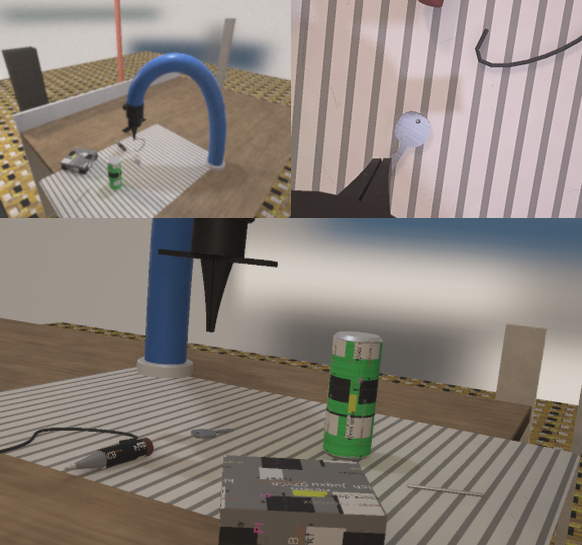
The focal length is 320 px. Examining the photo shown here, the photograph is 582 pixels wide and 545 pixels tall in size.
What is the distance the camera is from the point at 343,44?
0.811 ft

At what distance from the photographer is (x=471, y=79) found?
253mm

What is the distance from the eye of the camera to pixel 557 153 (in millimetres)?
264

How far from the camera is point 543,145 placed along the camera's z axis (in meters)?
0.262

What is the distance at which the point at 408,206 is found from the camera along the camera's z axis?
268 millimetres
